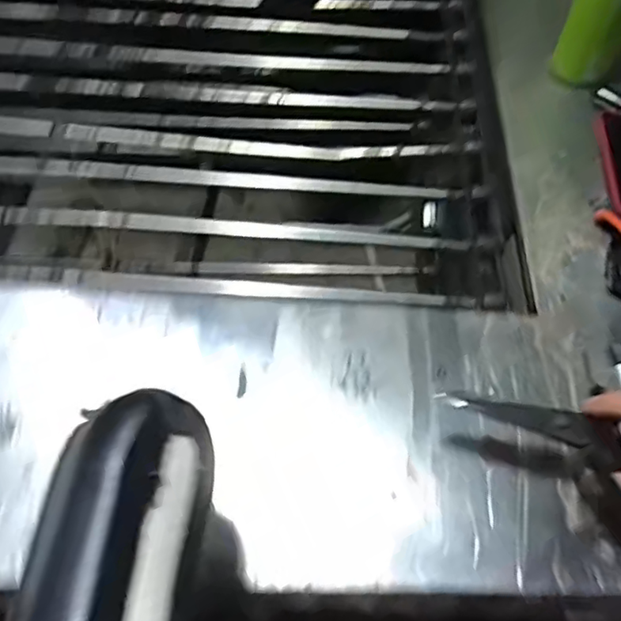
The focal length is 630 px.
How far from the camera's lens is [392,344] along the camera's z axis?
0.478 m

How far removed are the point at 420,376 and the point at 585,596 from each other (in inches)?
6.96

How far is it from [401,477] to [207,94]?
18.64 inches

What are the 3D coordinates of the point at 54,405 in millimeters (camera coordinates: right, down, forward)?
(-179, 67, 455)

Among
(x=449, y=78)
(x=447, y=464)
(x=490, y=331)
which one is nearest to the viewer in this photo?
(x=447, y=464)

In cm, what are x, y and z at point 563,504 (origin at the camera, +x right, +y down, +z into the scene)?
(17.3, 13.2, 42.2)

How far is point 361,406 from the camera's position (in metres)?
0.457

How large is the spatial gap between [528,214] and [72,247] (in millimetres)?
1020

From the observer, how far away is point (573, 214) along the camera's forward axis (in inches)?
22.00

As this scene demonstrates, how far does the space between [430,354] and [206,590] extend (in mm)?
250

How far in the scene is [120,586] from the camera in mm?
268

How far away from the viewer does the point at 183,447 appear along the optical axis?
0.308 metres

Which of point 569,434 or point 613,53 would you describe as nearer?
point 569,434

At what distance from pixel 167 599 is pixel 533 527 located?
250 mm

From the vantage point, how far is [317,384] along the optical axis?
464 mm

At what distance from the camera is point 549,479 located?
0.434 meters

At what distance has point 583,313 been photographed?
1.650ft

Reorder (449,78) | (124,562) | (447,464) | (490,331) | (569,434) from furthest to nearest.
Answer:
(449,78), (490,331), (447,464), (569,434), (124,562)

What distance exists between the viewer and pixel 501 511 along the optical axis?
0.419m

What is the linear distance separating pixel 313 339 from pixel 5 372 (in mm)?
222

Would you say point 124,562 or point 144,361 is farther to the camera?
point 144,361

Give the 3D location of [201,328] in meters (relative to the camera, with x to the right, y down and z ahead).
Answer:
(-0.083, 0.014, 0.484)

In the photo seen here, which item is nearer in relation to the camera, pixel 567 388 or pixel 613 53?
pixel 567 388
